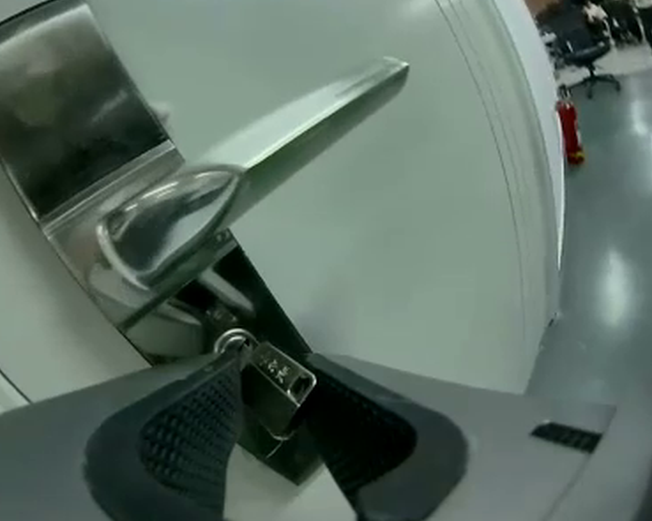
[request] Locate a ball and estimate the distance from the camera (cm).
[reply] Ball not found
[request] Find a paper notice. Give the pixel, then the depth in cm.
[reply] Paper notice not visible
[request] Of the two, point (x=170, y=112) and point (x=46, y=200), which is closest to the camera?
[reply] Point (x=46, y=200)
